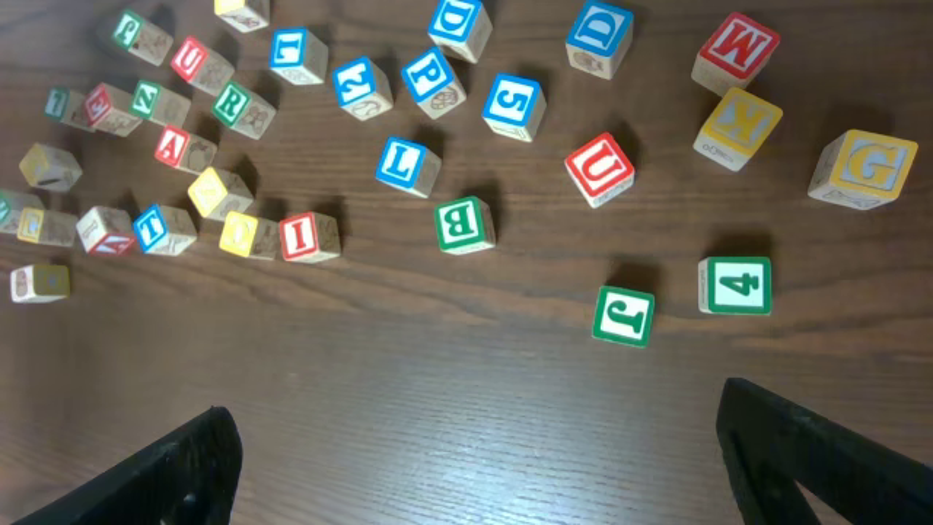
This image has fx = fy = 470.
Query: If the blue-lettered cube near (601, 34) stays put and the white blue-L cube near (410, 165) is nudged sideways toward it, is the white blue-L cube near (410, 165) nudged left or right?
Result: right
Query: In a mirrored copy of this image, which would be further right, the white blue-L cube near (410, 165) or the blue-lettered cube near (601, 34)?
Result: the white blue-L cube
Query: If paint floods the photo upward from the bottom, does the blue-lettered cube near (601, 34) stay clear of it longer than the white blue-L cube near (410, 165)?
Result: yes
